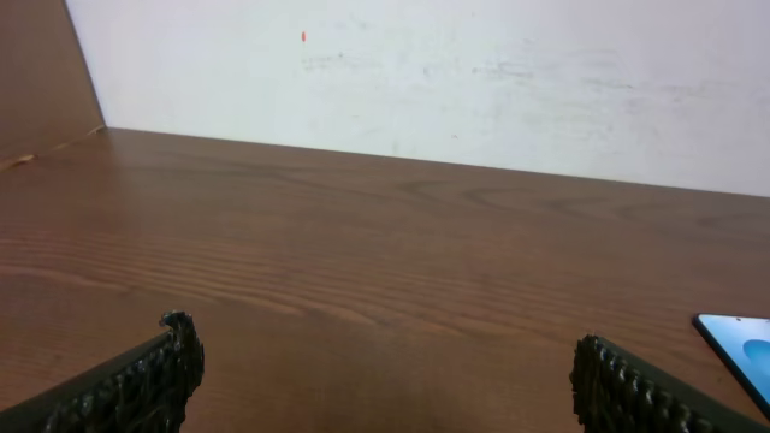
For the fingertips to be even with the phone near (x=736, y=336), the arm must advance 0.177 metres.
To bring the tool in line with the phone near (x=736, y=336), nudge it right.
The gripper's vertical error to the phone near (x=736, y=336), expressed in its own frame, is 0.160 metres down.
